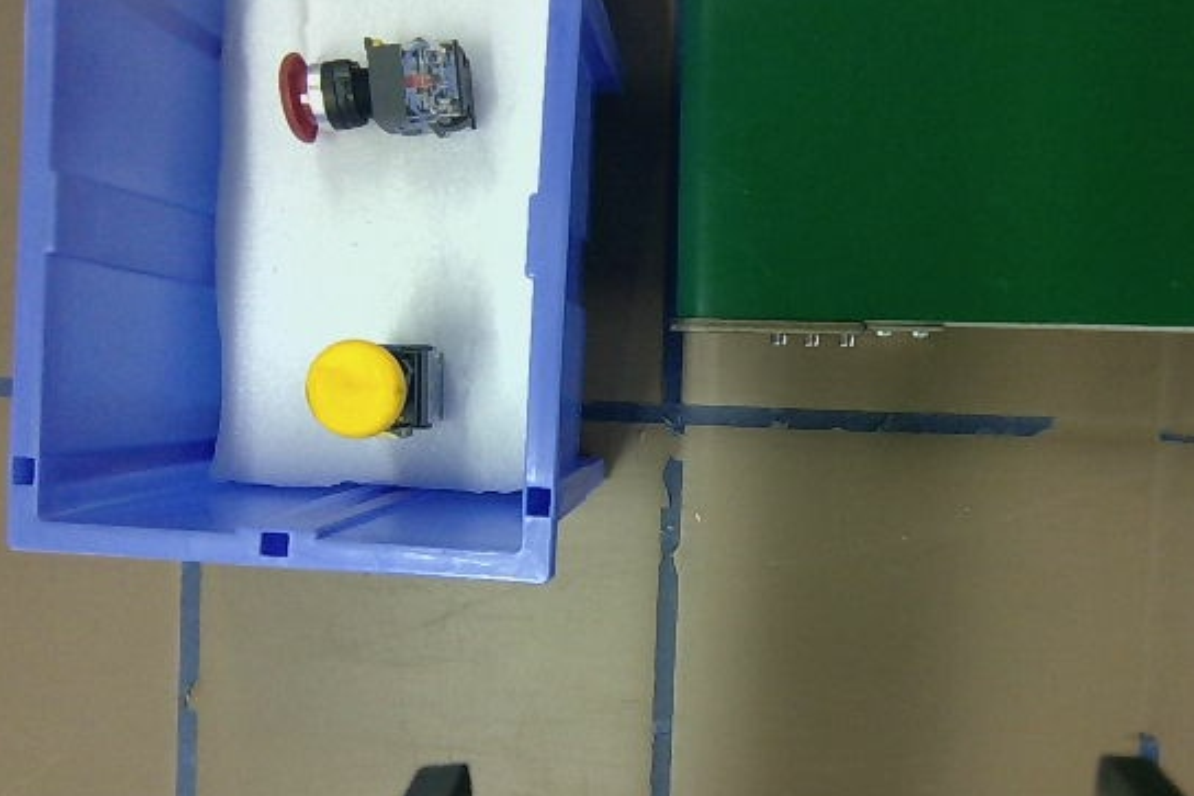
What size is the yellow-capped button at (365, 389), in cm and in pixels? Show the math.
Actual size ~ 3.8 cm
Endpoints: (306, 389), (407, 389)
Apparent size = 407 - 306 = 101 px
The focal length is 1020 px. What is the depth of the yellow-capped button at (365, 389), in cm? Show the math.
Depth = focal length * actual size / apparent size = 1020 * 3.8 / 101 = 38.4 cm
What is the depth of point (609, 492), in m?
0.500
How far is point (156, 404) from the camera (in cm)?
43.6
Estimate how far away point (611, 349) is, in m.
0.498
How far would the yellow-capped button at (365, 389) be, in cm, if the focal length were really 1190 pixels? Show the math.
Depth = focal length * actual size / apparent size = 1190 * 3.8 / 101 = 44.8 cm
